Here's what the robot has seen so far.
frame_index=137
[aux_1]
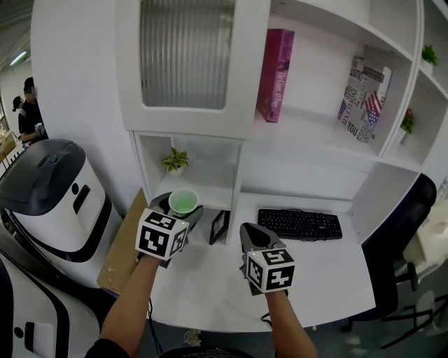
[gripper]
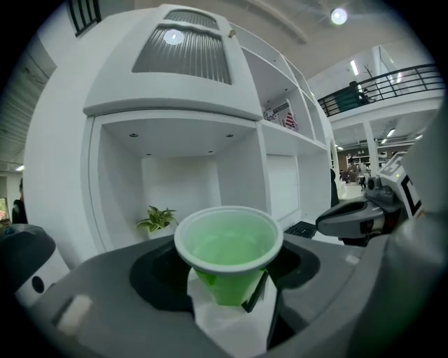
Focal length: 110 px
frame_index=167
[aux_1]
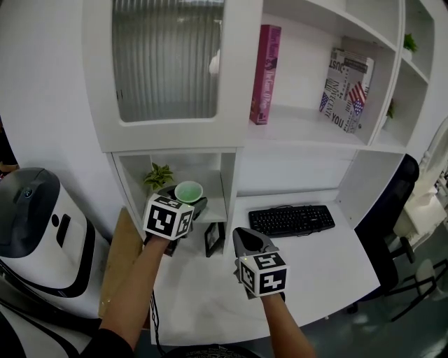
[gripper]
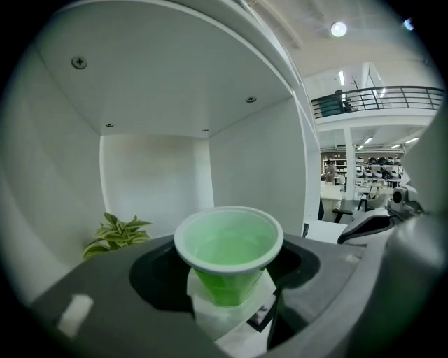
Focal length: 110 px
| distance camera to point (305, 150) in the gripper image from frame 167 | 109 millimeters. |
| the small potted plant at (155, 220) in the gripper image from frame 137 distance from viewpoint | 195 millimeters. |
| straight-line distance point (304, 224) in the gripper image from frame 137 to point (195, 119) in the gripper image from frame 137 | 808 millimeters. |
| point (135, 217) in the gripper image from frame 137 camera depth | 176 millimeters. |
